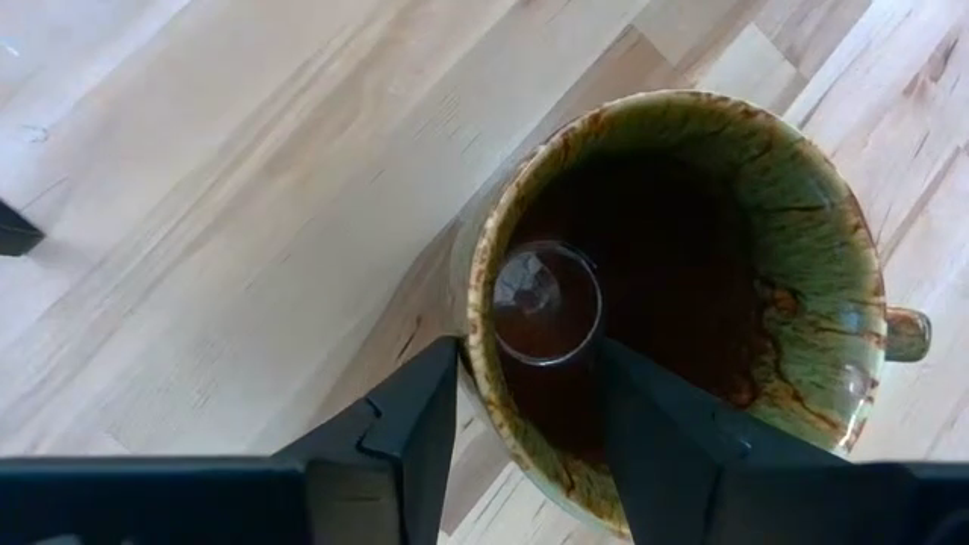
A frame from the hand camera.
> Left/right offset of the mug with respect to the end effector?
3.0 inches to the right.
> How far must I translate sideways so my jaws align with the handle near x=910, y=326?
4.1 inches to the right.
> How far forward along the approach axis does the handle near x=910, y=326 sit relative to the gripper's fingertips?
0.9 inches.
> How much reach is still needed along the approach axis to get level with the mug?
0.5 inches.
